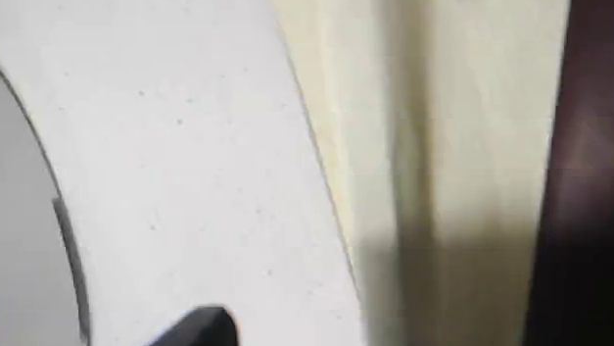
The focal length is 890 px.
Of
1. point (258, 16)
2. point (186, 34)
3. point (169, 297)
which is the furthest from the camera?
point (169, 297)

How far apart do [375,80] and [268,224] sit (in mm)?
83

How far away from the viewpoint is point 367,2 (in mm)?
122

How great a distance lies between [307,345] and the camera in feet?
0.67

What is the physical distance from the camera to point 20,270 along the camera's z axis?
32.8cm

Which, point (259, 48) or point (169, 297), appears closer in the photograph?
point (259, 48)

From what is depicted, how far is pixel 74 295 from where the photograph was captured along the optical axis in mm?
342

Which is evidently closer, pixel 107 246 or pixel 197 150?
pixel 197 150

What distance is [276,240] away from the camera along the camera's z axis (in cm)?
20.1

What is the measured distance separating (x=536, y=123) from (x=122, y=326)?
0.23m

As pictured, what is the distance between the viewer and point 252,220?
0.21m

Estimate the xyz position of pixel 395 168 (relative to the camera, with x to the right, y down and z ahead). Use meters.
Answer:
(0.013, -0.001, 0.127)

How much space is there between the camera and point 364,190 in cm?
13.3

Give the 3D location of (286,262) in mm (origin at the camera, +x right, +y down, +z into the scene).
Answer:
(-4, 20, 201)

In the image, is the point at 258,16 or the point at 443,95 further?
the point at 258,16

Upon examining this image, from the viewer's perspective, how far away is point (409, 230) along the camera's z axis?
0.13 m

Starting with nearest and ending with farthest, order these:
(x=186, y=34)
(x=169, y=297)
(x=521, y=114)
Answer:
1. (x=521, y=114)
2. (x=186, y=34)
3. (x=169, y=297)

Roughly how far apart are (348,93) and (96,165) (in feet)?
0.57

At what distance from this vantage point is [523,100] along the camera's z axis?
112 millimetres

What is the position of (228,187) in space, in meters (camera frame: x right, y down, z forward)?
(-0.018, 0.003, 0.215)

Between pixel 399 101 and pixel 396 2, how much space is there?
0.01 meters

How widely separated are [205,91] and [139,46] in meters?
0.03
